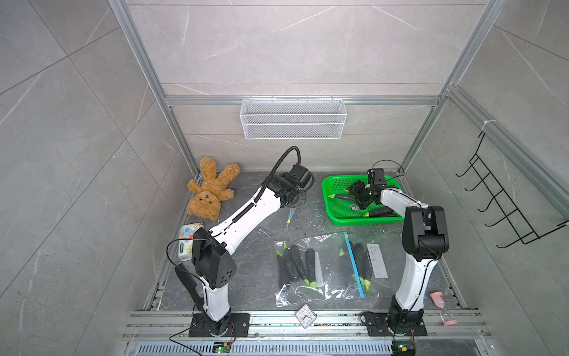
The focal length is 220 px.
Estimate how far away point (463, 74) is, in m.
0.844
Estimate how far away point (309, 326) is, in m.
0.750
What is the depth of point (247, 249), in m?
0.934
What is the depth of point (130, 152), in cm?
76.3
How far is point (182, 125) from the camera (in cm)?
104.3
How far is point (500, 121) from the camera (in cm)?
69.7
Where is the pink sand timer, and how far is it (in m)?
(438, 297), 0.798 m
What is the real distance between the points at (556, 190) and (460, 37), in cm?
60.2
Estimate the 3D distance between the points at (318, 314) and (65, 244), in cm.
78.0
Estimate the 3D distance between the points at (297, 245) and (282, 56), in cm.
75.1
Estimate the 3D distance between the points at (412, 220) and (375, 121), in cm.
63.5
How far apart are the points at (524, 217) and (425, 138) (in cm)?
57.7
